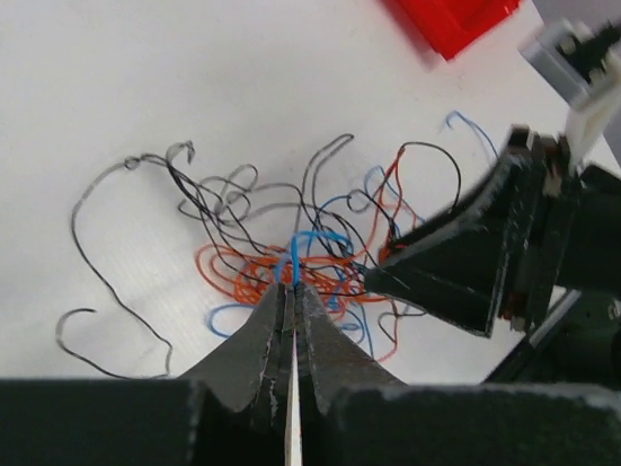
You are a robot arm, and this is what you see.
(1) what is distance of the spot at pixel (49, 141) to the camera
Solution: The spot at pixel (49, 141) sits about 33.5 cm away.
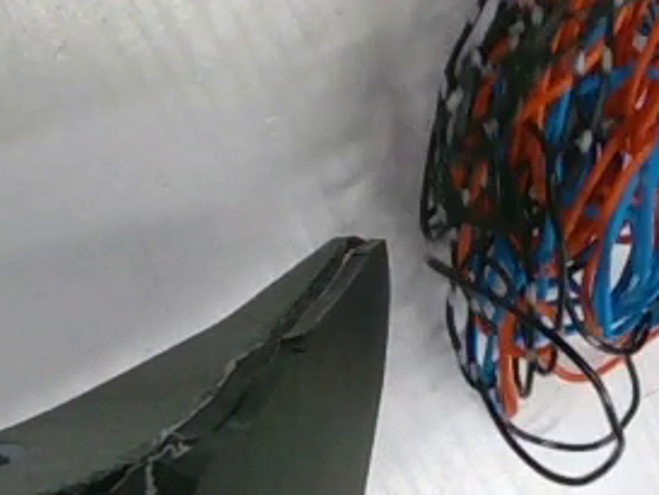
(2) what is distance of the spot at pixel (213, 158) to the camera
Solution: The spot at pixel (213, 158) sits about 18.7 cm away.
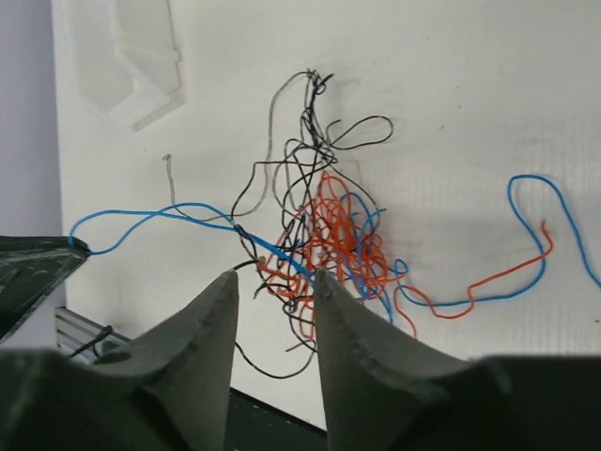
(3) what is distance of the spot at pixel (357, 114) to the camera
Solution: The spot at pixel (357, 114) sits about 32.8 cm away.
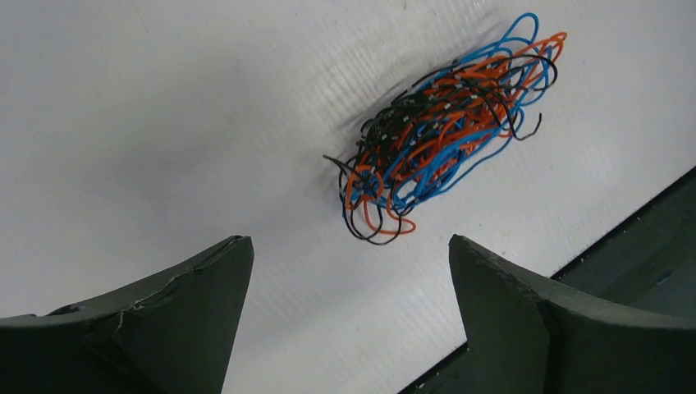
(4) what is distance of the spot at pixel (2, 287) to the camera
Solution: The spot at pixel (2, 287) sits about 18.6 cm away.
